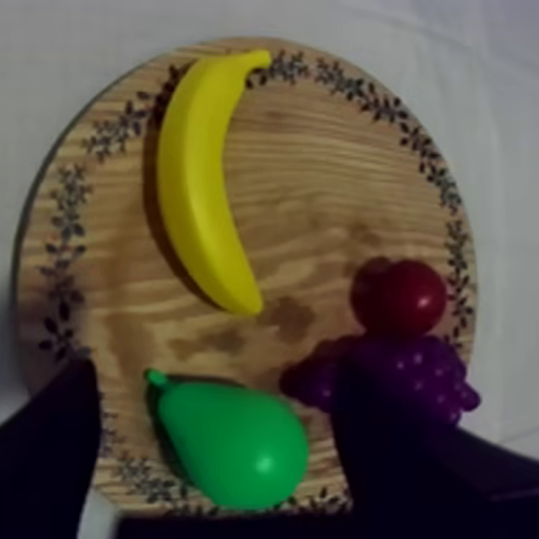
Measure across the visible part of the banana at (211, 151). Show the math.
Real span ≈ 13.3 cm
Edges: (207, 295), (215, 57)
Span in pixels = √((215 - 207)² + (295 - 57)²) = 238 px
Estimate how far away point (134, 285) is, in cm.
30.9
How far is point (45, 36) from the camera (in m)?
0.296
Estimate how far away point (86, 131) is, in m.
0.290
